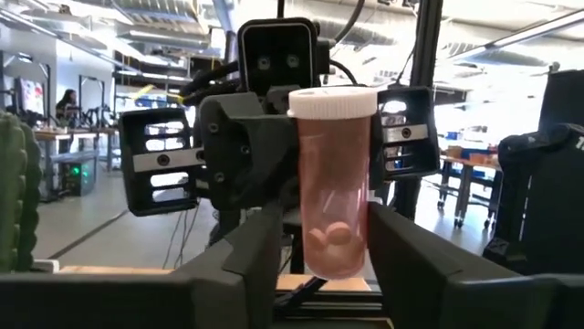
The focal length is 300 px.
Which lies at a shorter distance from the camera: the spot at x=161, y=18 or the spot at x=211, y=218?
Answer:
Going with the spot at x=211, y=218.
For this image, is the spot at x=330, y=313 less than 0.2 m away from the camera? (Y/N)
Answer:
N.
How far does the spot at x=458, y=138 lie from the point of view of this shot?
Answer:
4.56 m, roughly.
Say how far the spot at x=161, y=18 is from the spot at x=555, y=48.
Answer:
About 5.84 m, straight-line.
Give me the depth of the spot at x=555, y=48.
Answer:
Roughly 4.26 m from the viewpoint.
In this picture, how far from the camera is the spot at x=96, y=219?
Answer:
It's about 3.20 m away.
What's the range from the camera to the spot at x=406, y=15?
Answer:
4.07 m, roughly.
